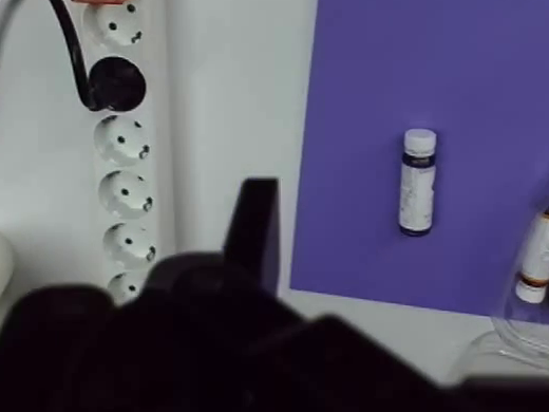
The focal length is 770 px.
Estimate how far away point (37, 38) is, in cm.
55.7
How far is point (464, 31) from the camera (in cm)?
53.4
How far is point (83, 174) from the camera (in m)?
0.595
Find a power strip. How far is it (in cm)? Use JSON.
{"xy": [128, 167], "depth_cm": 55.2}
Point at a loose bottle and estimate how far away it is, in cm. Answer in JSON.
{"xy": [416, 194], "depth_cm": 55.5}
